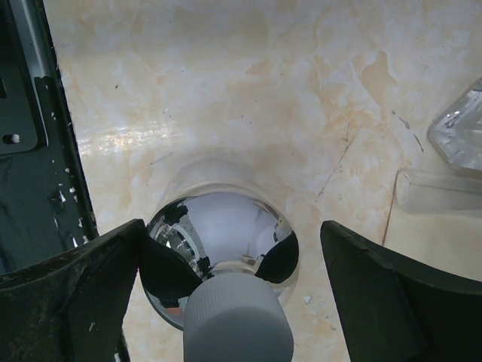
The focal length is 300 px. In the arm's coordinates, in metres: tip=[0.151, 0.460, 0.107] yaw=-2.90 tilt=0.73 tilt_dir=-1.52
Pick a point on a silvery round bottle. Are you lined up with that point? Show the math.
Silvery round bottle: at (219, 230)
Where the gripper would land if lowered straight down: (233, 223)
Gap right in the picture ≈ -0.010 m
Gap up in the picture ≈ 0.006 m (as if seen from straight overhead; perspective puts the point's pixel below the landing spot)
Picture right, in the arm's axes = (cos(yaw), sin(yaw)) = (cos(-2.90), sin(-2.90)) = (-0.971, -0.239)
Picture up, in the arm's axes = (-sin(yaw), cos(yaw)) = (0.239, -0.971)
Move = gap right × picture right + gap up × picture up = -0.010 × (-0.971, -0.239) + 0.006 × (0.239, -0.971) = (0.011, -0.003) m
Goal = tip + move = (0.151, 0.460) + (0.011, -0.003) = (0.162, 0.457) m
Length of the move = √(0.011² + (-0.003)²) = 0.011 m
Lined up (within 0.02 m)? 0.011 < 0.02, so yes
